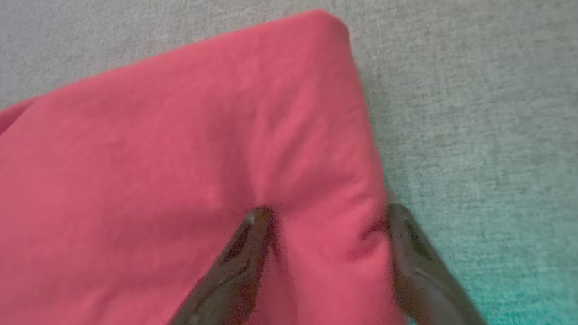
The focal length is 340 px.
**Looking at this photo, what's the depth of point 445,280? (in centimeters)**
7.1

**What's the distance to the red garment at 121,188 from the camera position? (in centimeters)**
10.5

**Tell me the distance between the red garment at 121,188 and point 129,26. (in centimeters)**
10.5

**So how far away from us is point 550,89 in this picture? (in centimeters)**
9.2

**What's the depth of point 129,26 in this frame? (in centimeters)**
17.5

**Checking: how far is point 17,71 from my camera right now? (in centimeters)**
20.4

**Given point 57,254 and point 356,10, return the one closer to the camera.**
point 57,254

